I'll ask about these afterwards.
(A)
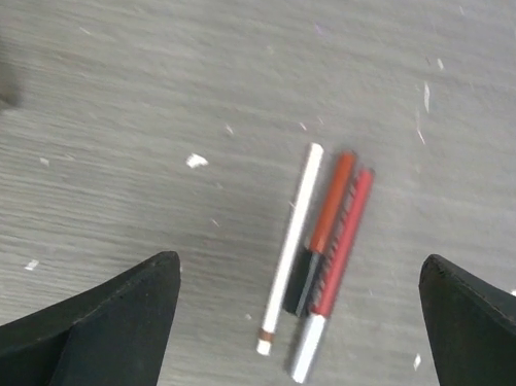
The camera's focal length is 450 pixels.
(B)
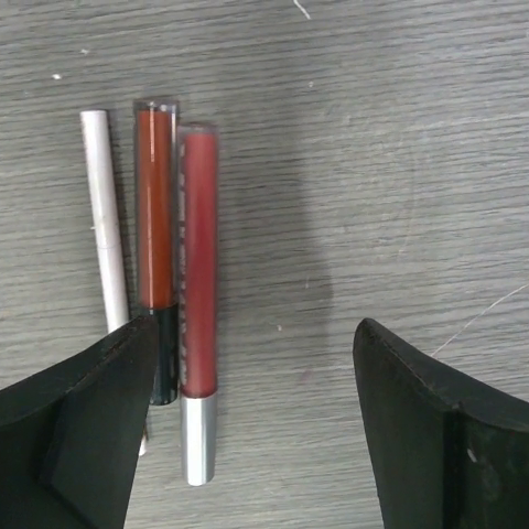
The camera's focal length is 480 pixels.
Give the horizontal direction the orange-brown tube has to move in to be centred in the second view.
right
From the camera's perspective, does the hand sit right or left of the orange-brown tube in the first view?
left
